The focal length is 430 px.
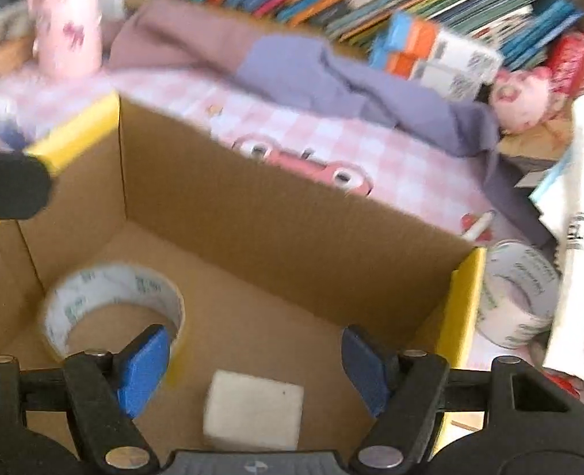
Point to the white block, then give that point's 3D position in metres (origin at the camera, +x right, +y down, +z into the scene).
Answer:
(254,409), at (-0.019, 0.091, 0.216)

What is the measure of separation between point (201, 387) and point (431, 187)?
0.998 feet

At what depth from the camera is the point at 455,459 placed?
0.183 ft

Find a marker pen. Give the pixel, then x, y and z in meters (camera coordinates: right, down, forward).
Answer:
[478, 224], at (0.182, -0.012, 0.391)

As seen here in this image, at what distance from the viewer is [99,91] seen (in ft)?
1.442

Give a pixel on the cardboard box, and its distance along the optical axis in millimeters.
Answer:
(245, 198), 250 millimeters

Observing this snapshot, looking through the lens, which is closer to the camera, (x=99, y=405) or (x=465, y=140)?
(x=99, y=405)

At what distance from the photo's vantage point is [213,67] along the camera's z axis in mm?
507

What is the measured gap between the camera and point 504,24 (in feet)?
1.486

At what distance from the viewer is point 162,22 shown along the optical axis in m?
0.478

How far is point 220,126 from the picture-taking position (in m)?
0.430

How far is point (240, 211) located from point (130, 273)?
7.8cm

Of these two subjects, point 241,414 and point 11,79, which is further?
point 11,79

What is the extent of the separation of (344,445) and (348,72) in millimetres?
396

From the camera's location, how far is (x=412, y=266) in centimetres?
22.8

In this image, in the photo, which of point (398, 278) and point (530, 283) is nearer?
point (398, 278)

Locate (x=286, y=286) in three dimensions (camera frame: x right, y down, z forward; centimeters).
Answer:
(-0.4, 3.3, 28.8)

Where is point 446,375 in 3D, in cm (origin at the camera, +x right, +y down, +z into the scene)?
(3.4, 2.9, 8.5)

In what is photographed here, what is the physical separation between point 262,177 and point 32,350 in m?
0.186

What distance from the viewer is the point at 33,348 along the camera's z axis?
0.237m
